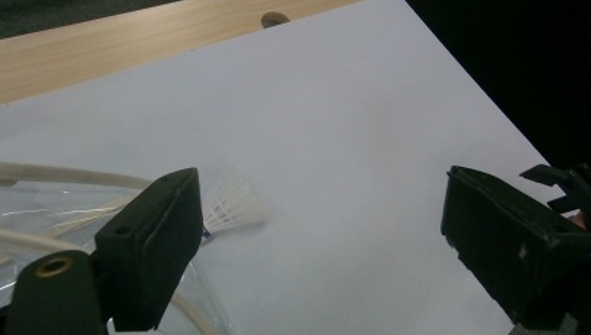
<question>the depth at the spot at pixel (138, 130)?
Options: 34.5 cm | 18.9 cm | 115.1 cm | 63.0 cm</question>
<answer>34.5 cm</answer>
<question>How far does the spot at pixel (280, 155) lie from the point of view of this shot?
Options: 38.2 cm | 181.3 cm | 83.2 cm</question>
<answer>38.2 cm</answer>
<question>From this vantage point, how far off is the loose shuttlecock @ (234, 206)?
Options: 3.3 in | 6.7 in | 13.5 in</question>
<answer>13.5 in</answer>
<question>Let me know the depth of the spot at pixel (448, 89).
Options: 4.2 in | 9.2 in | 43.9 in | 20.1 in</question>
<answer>20.1 in</answer>
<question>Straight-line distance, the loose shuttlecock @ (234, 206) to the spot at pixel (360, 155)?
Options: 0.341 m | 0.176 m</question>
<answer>0.176 m</answer>
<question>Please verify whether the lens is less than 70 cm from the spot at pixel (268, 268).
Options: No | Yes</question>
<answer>Yes</answer>
